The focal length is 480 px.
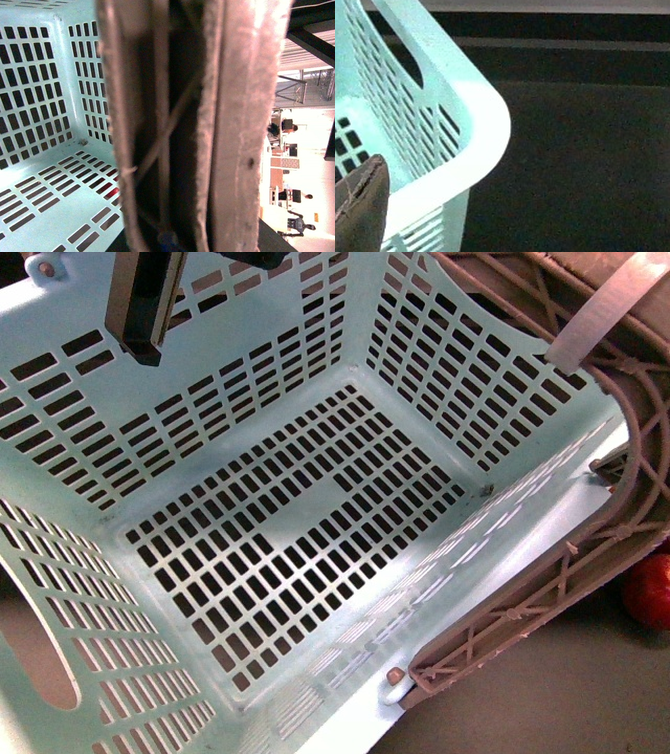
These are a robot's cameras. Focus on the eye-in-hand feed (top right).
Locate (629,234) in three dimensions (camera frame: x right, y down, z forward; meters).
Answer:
(0.148, 0.125, 0.566)

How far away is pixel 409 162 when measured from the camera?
1.371 feet

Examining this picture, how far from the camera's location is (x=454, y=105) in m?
0.257

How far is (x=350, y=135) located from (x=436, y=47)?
238mm

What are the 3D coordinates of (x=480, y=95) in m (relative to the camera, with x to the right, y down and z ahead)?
(-0.011, -0.016, 0.246)

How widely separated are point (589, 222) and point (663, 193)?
0.107 meters

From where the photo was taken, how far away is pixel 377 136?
18.35 inches

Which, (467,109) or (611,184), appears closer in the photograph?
(467,109)

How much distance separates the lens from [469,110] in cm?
24.1

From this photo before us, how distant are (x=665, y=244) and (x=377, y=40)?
0.394m

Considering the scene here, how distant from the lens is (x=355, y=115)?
0.477 m

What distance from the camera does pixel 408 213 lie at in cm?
21.3

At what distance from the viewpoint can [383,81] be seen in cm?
37.7

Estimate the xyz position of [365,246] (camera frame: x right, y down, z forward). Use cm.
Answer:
(-2.5, 2.2, 9.3)

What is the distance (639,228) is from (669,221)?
0.039 metres

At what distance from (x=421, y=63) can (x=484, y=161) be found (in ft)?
0.273

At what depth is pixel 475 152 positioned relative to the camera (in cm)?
22.8

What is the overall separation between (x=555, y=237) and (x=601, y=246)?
0.175 feet

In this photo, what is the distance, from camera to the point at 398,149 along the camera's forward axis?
1.427 ft
